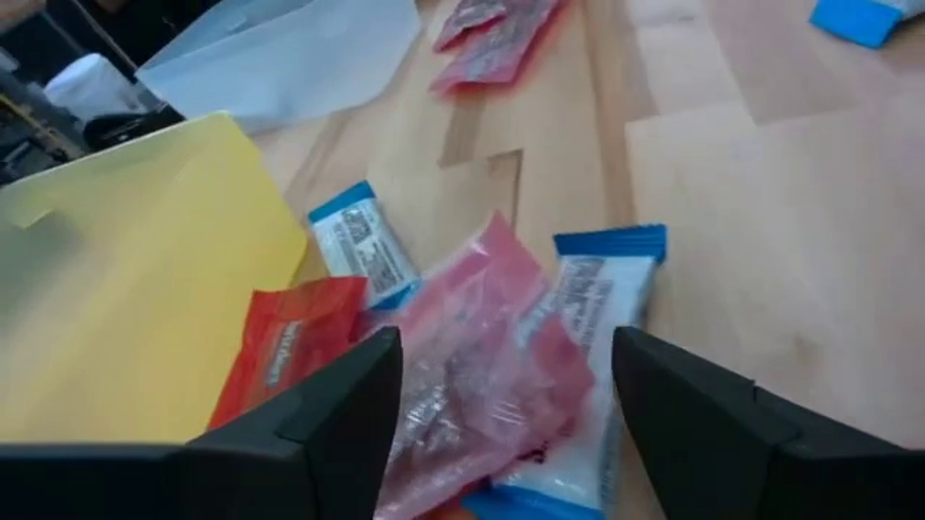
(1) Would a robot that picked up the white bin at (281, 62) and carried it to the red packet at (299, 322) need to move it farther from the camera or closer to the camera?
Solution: Closer.
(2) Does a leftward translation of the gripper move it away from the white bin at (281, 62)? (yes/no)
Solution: No.
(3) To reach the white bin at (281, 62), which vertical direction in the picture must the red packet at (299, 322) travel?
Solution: Up.
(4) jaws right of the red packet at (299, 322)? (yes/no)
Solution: Yes.
